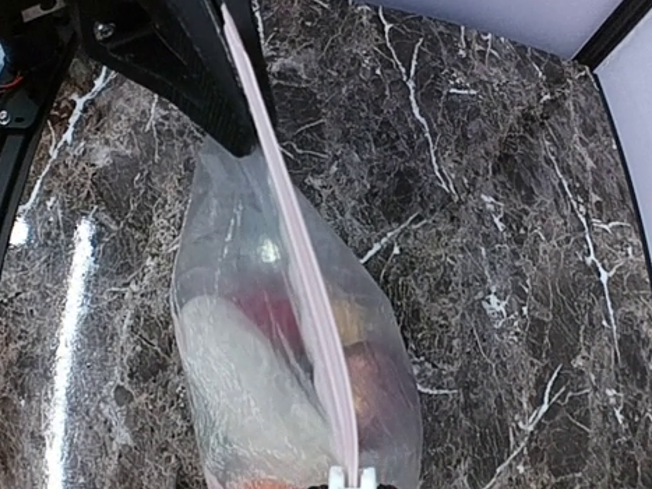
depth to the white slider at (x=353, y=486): 3.3 inches
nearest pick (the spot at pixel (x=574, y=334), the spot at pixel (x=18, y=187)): the spot at pixel (x=18, y=187)
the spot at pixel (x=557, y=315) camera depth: 17.8 inches
